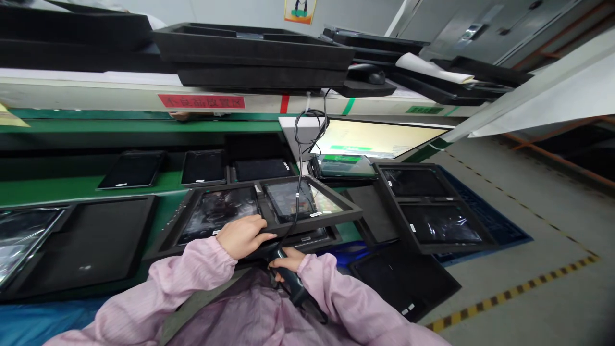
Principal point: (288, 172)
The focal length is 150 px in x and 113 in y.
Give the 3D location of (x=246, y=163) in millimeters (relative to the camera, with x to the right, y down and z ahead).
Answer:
(-202, -54, 725)

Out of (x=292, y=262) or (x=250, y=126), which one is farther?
(x=250, y=126)

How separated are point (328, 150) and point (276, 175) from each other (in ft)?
0.928

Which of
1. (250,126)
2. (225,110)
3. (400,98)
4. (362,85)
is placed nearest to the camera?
(225,110)

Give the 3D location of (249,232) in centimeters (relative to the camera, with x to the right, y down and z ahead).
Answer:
(-6.7, 13.6, 25.9)

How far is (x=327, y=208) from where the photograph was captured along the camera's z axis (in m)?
0.397

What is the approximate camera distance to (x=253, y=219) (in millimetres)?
292

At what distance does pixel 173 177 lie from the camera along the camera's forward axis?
2.082 ft

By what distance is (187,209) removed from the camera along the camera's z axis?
0.404 metres

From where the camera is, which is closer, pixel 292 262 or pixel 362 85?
pixel 292 262

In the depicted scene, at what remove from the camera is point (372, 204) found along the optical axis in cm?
61.4

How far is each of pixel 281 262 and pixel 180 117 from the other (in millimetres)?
1103

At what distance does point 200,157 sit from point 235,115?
1.715ft

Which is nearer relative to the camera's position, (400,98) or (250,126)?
(400,98)

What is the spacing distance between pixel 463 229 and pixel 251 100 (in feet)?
2.951

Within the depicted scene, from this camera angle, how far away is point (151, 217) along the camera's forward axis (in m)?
0.514

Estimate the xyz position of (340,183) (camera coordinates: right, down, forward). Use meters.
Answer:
(0.232, 0.067, 0.684)

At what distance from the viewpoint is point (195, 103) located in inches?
11.45

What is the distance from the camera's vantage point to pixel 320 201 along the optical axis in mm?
432

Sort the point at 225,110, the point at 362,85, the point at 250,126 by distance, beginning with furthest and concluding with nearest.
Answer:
the point at 250,126
the point at 362,85
the point at 225,110

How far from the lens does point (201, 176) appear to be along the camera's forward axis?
0.653 metres

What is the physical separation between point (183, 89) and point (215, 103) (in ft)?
0.177

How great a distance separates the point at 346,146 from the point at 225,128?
741 mm
